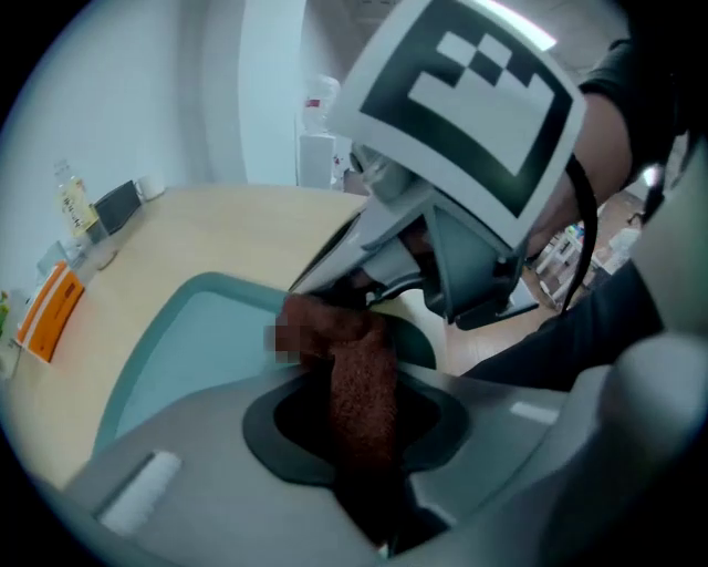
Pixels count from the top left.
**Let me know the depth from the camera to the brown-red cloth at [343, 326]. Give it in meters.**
approximately 0.078 m

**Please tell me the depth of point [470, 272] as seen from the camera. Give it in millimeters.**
approximately 71 mm

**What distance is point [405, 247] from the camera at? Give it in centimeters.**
approximately 8.1 cm

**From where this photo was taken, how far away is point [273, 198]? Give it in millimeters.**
approximately 303 mm

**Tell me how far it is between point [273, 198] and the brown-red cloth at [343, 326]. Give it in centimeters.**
approximately 33.5 cm

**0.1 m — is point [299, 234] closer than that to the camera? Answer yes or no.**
no

